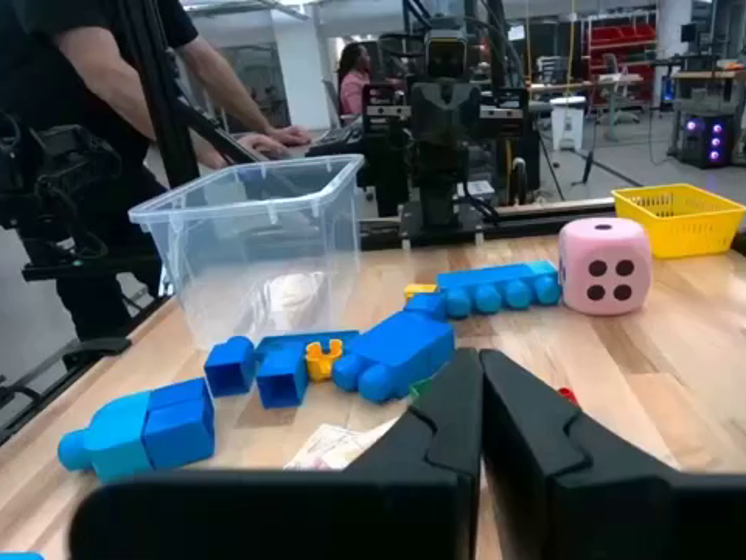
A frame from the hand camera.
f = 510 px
<question>Calculate the end-effector-frame translation, excluding approach, that aligns the gripper with the small blue block located at (177, 436). I need it in millimeters. No need to be exact.</question>
<answer>186 millimetres left, 165 millimetres down</answer>
<question>gripper has to go left to reach the pink die? Reply YES or NO.</question>
<answer>NO</answer>
<question>L/R offset to the yellow block located at (319, 360) from the tips in millimeters? No need to be exact.</question>
<answer>108 millimetres left</answer>
<question>After going 510 millimetres forward, am I still short of the pink die? Reply YES or NO.</question>
<answer>NO</answer>
